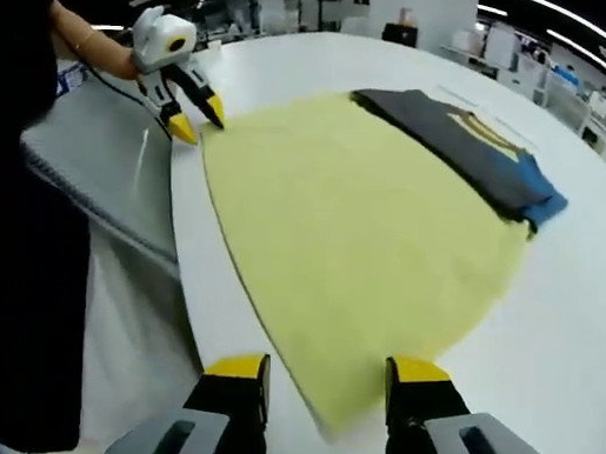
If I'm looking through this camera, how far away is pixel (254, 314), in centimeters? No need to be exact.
14 cm

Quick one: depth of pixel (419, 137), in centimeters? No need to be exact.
27 cm

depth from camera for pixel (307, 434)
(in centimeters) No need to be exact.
9 cm

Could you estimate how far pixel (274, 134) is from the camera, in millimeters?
288 mm

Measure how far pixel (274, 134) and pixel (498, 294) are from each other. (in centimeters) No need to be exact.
28 cm

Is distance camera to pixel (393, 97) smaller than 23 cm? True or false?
false

